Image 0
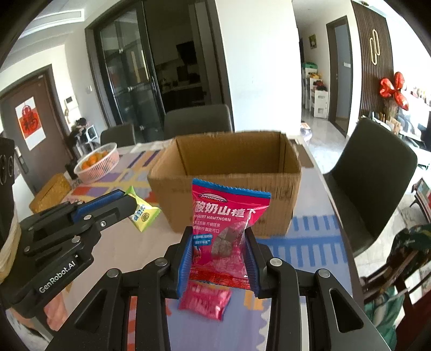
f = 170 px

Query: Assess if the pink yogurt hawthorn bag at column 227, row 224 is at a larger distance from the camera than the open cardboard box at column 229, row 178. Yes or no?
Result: no
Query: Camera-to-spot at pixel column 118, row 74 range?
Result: 1.329 m
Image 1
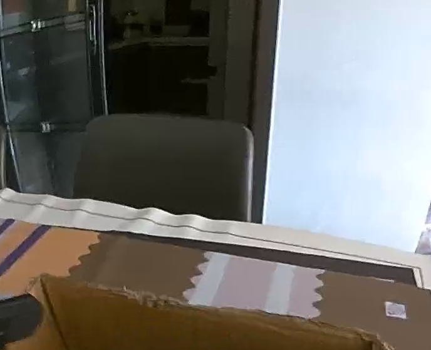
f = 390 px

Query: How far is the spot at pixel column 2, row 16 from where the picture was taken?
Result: 1.623 m
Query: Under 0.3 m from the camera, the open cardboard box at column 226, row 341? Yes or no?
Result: yes
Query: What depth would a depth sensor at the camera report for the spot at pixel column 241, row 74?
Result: 1.437 m
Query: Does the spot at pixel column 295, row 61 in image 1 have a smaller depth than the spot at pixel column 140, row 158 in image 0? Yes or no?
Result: no
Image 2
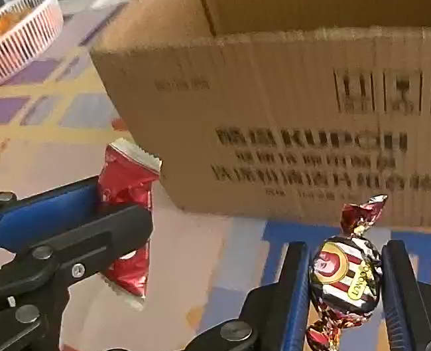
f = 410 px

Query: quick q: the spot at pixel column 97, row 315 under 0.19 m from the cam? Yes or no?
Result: no
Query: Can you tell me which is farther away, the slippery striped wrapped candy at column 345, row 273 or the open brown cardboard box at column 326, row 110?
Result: the open brown cardboard box
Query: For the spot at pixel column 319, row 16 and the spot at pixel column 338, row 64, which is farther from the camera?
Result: the spot at pixel column 319, row 16
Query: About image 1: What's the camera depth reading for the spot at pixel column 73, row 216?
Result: 0.619 m
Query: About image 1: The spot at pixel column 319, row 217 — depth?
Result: 1.383 m
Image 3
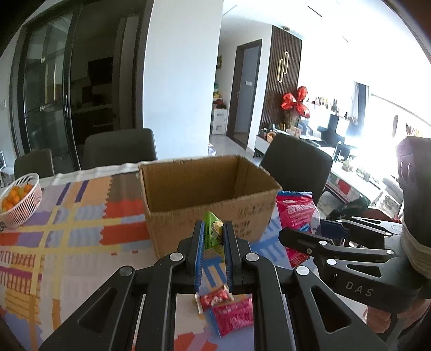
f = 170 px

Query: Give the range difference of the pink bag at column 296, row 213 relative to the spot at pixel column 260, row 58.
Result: -1.917 m
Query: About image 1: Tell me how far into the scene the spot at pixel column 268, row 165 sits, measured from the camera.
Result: 1.365 m
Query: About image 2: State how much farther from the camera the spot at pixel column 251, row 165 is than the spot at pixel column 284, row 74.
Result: 0.064 m
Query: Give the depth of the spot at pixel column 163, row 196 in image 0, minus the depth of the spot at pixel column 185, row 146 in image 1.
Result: -0.465 m
